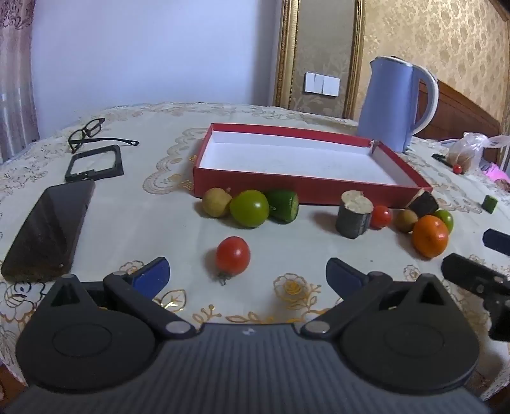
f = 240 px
Let's figure out how wide the green fruit near (248, 207) is. Answer in centimetres. Use a full sentence.
The green fruit near (248, 207) is approximately 3.4 cm in width.
Next: the red box or the dark phone near (48, 246), which is closer to the camera? Use a full sentence.
In the comparison between the red box and the dark phone near (48, 246), the closer to the camera is the dark phone.
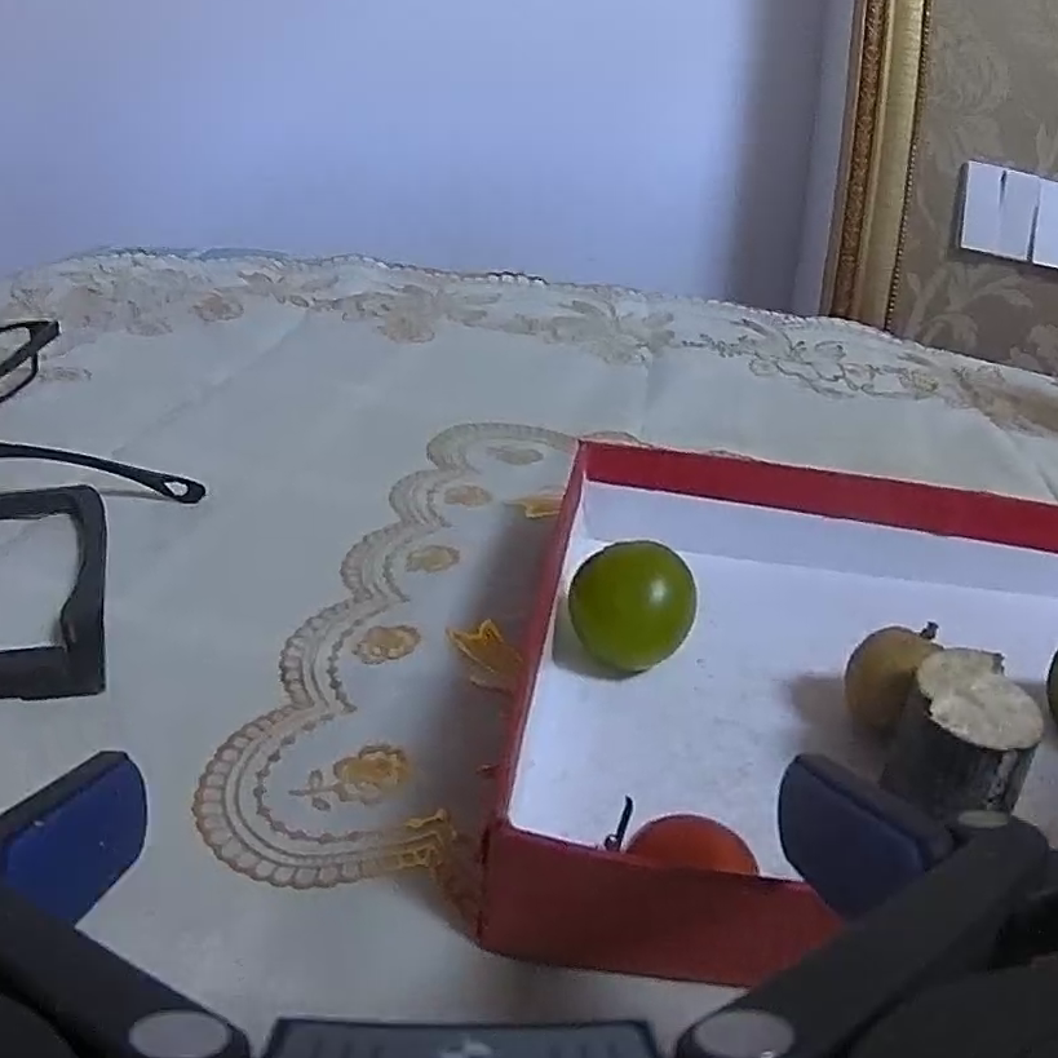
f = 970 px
Let's figure out how wide the dark green fruit near (631, 598) is. Answer in centimetres. Use a full sentence.
The dark green fruit near (631, 598) is approximately 3.5 cm in width.
Next: the dark green fruit near (631, 598) or the small red tomato near (702, 837), which is closer to the camera? Use a full sentence.
In the comparison between the dark green fruit near (631, 598) and the small red tomato near (702, 837), the closer to the camera is the small red tomato.
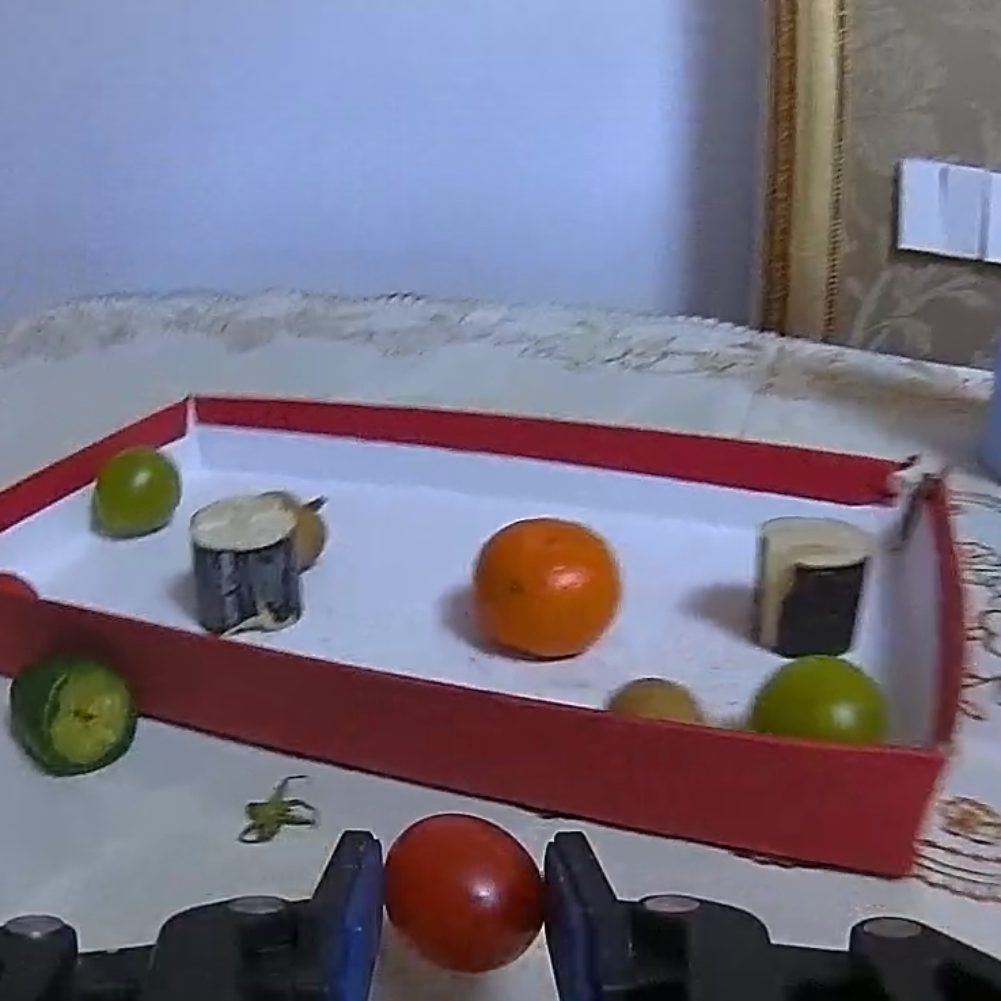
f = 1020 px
Let's figure out how wide the small red tomato near (461, 883) is. Answer in centimetres. Use a full sentence.
The small red tomato near (461, 883) is approximately 2.3 cm in width.
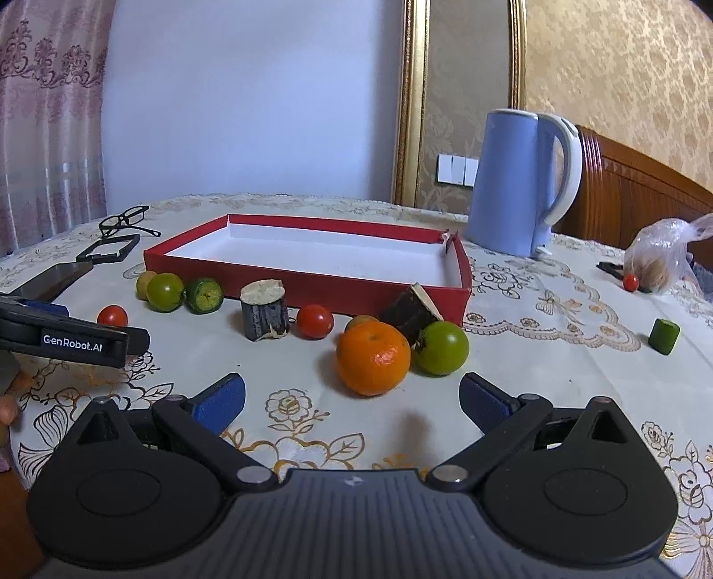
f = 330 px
Let's figure out how wide the orange near (372, 352) is. Answer in centimetres. Use a full sentence.
The orange near (372, 352) is approximately 4.2 cm in width.
